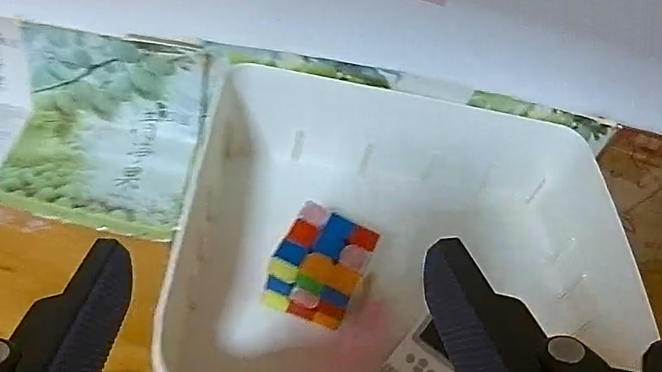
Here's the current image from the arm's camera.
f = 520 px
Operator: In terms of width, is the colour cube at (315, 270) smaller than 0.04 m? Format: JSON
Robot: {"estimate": false}
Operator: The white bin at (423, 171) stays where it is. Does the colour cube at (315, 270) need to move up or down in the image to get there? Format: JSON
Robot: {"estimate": "up"}
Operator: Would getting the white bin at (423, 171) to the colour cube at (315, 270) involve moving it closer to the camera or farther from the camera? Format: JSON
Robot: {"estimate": "closer"}
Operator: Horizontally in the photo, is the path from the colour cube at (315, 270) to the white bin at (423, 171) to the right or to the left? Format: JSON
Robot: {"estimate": "right"}
